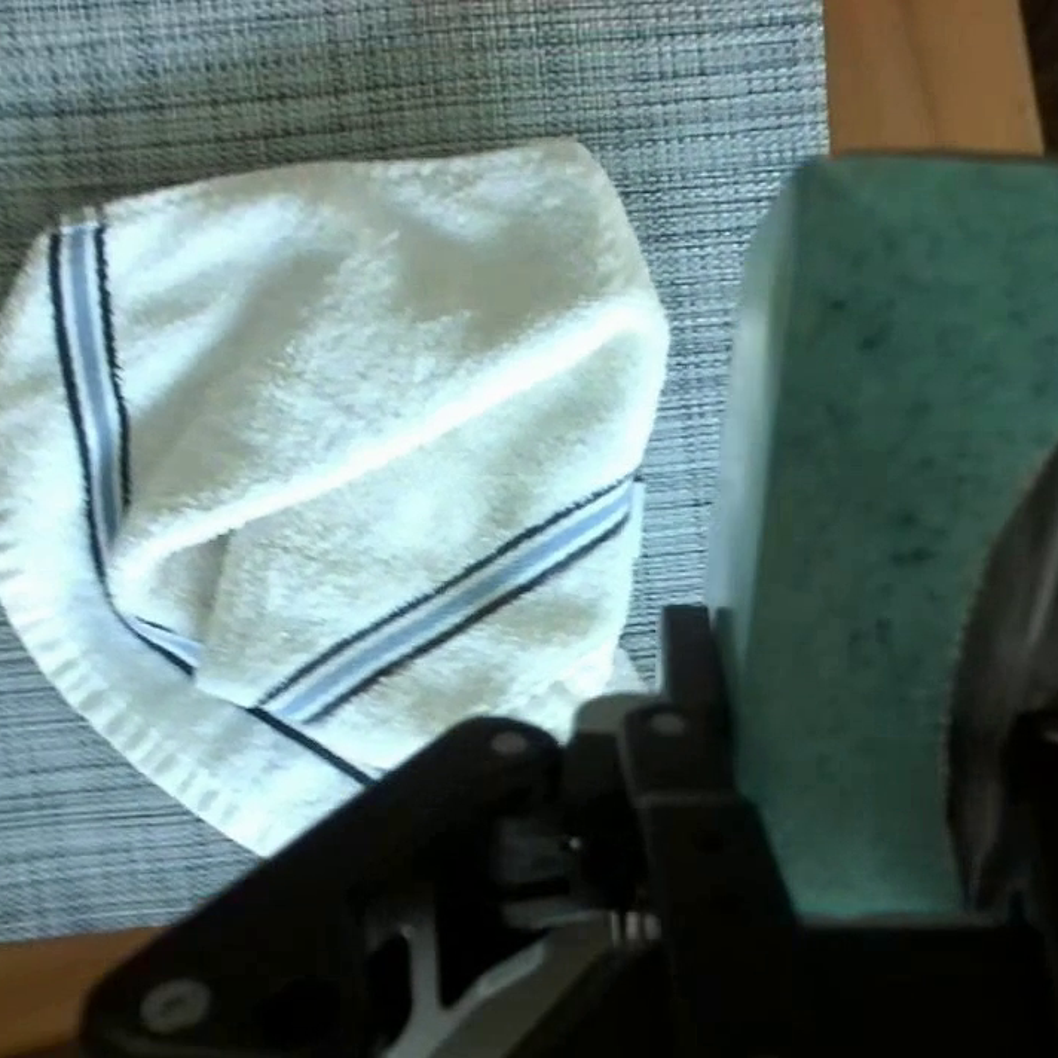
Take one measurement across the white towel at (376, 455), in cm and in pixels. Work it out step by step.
True size ≈ 21.6 cm
Endpoints: (1, 601), (666, 343)
Size in the image = √((666 − 1)² + (601 − 343)²) = 713 px
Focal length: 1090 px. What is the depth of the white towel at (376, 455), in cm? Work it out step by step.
Distance = focal length × true size ÷ size in the image = 1090 × 21.6 ÷ 713 = 33.0 cm
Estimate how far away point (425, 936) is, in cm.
10.2
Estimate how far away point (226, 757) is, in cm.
35.7
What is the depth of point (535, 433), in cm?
34.3
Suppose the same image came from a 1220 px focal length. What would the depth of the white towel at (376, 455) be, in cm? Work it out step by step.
Distance = focal length × true size ÷ size in the image = 1220 × 21.6 ÷ 713 = 37.0 cm
